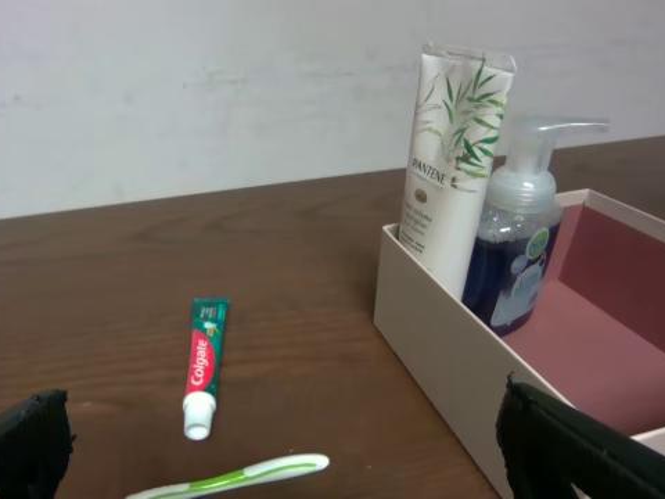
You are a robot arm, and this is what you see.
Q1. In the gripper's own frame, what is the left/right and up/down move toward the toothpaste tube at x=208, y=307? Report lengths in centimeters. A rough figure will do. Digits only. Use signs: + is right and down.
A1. (-6, 14)

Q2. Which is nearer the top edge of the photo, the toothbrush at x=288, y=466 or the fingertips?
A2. the fingertips

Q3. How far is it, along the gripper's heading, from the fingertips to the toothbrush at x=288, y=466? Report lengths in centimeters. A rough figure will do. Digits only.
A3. 11

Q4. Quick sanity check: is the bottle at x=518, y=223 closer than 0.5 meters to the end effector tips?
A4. yes

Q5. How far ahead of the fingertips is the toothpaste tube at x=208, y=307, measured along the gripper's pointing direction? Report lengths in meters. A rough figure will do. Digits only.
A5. 0.25

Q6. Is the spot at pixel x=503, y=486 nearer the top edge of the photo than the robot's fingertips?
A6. no

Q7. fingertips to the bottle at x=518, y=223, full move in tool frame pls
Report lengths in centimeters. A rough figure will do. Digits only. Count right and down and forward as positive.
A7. (16, 4, 21)

